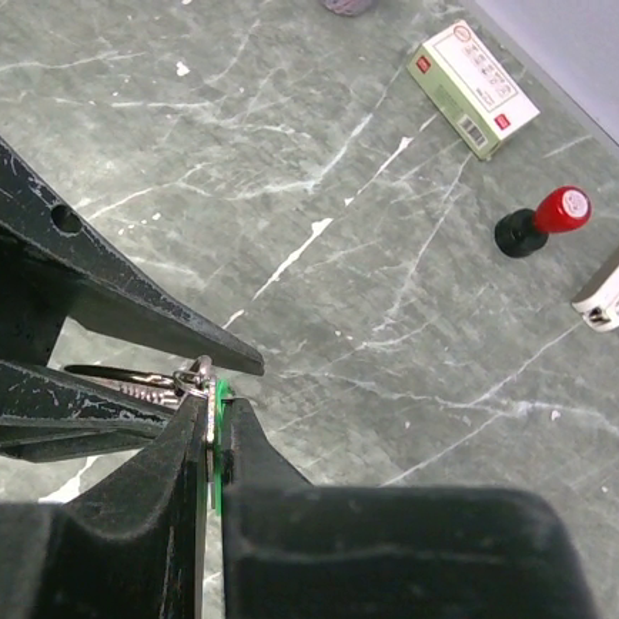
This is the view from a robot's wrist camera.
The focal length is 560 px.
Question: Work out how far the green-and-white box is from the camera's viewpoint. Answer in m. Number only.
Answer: 0.484

